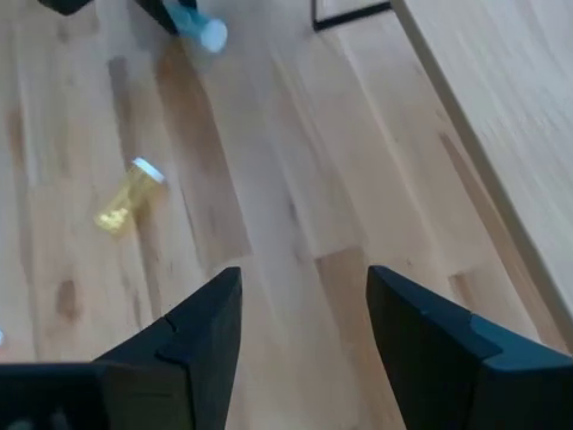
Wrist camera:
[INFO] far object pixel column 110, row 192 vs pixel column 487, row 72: Pixel column 110, row 192
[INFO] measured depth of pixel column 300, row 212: 12.4 inches
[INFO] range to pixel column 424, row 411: 3.0 inches
